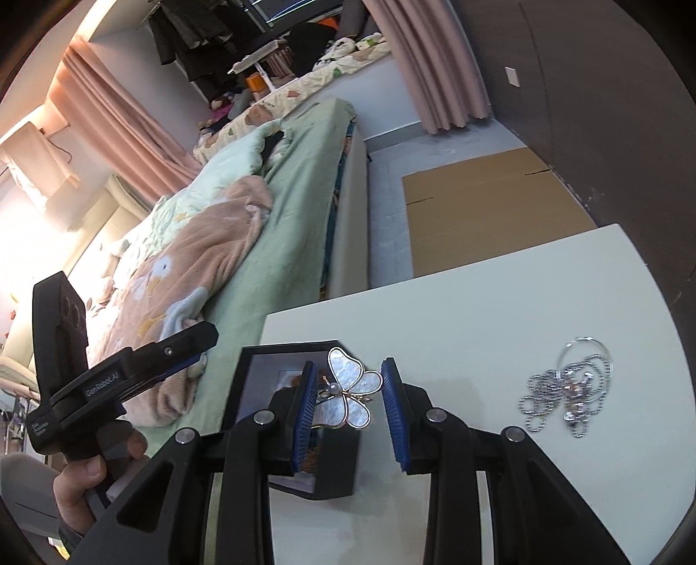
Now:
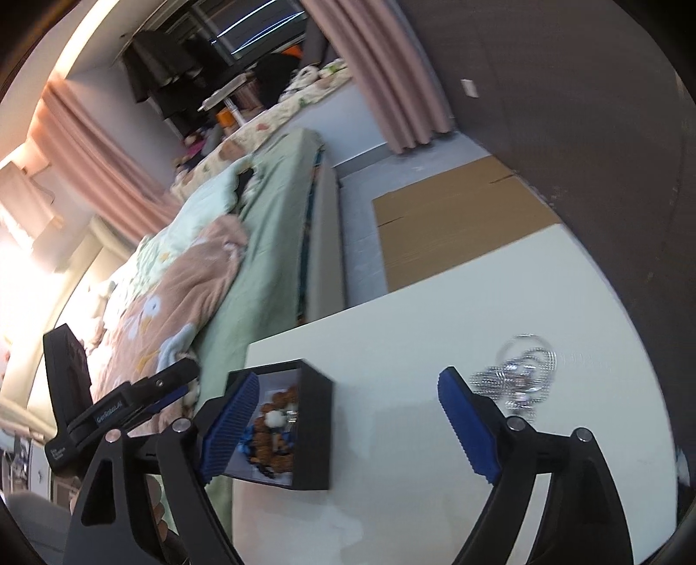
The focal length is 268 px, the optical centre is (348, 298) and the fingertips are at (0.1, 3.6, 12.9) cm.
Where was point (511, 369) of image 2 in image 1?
[569, 374]
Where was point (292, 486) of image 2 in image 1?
[314, 493]
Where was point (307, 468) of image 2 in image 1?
[332, 470]
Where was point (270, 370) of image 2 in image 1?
[296, 350]
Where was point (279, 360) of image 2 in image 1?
[306, 339]
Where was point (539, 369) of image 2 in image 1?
[596, 378]
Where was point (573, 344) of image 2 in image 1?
[628, 353]
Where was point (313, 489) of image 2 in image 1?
[335, 495]
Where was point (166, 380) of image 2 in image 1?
[176, 348]
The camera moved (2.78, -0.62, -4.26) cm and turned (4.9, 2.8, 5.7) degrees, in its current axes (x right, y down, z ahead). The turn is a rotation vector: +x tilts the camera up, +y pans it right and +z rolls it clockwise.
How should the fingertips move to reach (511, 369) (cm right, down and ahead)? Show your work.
Same point in image 1: (569, 374)
Lens distortion: too large to triangulate
Depth by eye ~ 19.0 cm
Right of the camera ~ 13.8 cm
Down from the camera ~ 6.0 cm
Offset = (right, down, depth) - fingertips = (13.8, 6.0, 19.0) - (0.1, 3.6, 12.9) = (13.7, 2.4, 6.1) cm
Would closing now pinch that exact spot? no
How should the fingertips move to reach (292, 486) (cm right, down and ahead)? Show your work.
Same point in image 1: (314, 493)
Lens distortion: large, but it mostly cancels out here
Corrected for the turn = (314, 493) rotated by (-4.9, -2.8, -5.7) degrees = (320, 535)
Parallax in y = 535 - 486 = 49 px
Pixels from centre = 535 - 298 = 237 px
Depth = (focal length * move down - pixels from centre * move ahead) / parallax = (268 * (-0.62) - 237 * (-4.26)) / 49 = (-166.16 - (-1009.62)) / 49 = 843.46 / 49 = 17.2 cm
Right of the camera ~ -4.4 cm
Down from the camera ~ 15.1 cm
Offset = (right, down, depth) - fingertips = (-4.4, 15.1, 17.2) - (0.1, 3.6, 12.9) = (-4.5, 11.5, 4.3) cm
Would closing now pinch that exact spot? no
